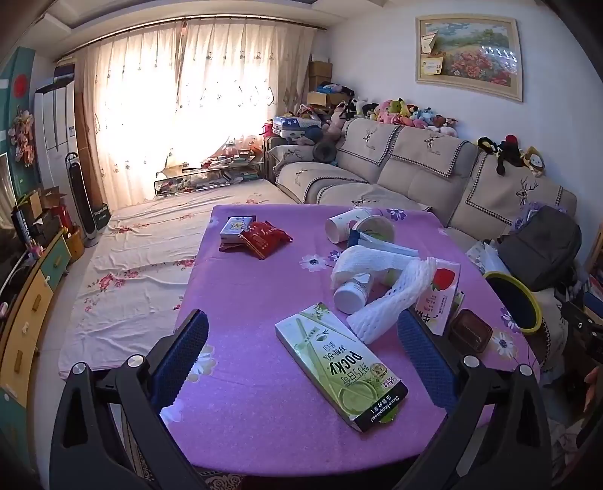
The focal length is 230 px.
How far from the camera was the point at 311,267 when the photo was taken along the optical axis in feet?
1.39

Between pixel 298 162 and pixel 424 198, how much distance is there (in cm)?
121.7

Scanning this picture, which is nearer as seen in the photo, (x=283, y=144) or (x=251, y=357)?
(x=251, y=357)

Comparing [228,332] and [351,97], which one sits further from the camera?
[351,97]

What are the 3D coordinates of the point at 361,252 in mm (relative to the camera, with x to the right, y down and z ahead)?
(93, 6, 339)

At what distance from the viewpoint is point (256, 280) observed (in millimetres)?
386

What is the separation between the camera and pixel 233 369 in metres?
0.25

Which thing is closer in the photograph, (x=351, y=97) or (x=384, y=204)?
(x=384, y=204)

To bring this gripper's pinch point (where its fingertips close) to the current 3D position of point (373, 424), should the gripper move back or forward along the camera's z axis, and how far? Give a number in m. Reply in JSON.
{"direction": "forward", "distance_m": 0.047}

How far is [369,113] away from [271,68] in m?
1.42

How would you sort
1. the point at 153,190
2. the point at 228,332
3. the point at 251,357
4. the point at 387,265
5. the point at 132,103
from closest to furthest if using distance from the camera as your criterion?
the point at 251,357
the point at 228,332
the point at 387,265
the point at 132,103
the point at 153,190

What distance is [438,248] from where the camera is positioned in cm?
49.5

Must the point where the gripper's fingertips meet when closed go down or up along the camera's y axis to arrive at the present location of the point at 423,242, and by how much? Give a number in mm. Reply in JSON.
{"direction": "up", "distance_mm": 50}

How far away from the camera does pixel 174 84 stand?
72.87 inches

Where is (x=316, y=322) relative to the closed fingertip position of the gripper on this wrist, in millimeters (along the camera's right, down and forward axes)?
(23, 61, 159)

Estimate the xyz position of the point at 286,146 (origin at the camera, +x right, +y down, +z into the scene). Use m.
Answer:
(-0.129, -1.042, 2.200)

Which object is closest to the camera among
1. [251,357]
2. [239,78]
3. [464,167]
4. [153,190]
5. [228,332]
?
[251,357]

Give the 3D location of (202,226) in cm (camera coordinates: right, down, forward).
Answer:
(-72.8, -16.3, 162.8)

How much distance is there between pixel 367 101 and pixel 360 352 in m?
2.57

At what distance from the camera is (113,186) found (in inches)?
81.52

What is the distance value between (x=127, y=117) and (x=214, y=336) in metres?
2.87

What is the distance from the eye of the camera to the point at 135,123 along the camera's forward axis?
6.120 feet

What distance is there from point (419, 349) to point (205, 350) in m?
0.27

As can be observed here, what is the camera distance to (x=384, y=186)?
1737 mm

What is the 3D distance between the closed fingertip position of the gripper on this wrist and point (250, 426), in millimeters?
171

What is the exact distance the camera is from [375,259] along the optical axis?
1.091ft

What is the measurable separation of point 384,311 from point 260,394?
176 mm
